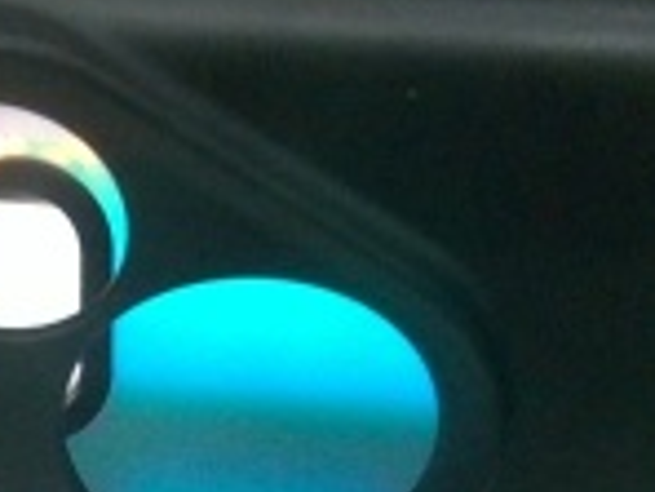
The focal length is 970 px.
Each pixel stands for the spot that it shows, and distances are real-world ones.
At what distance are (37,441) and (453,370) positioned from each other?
0.032m

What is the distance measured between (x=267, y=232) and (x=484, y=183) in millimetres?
15

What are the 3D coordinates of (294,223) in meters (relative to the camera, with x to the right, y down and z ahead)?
(-0.002, -0.001, 0.066)

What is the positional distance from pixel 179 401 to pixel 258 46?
1.09 inches

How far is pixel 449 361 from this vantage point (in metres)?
0.073

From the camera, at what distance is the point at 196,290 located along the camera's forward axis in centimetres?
6.9

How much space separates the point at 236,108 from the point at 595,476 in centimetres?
4.1

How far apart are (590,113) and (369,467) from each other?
0.102 ft

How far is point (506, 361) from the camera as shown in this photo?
0.073 m

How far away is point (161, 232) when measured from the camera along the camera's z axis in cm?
6.6

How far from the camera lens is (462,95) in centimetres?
6.4

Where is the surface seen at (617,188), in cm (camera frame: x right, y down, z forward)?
(1.9, -0.4, 6.8)

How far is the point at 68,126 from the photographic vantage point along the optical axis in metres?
0.062

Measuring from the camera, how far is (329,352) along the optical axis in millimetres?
72

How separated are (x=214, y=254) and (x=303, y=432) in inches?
0.67

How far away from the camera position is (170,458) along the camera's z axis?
0.075 metres

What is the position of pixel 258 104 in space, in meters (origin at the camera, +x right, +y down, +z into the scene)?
(-0.005, -0.009, 0.063)

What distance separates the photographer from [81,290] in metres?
0.068
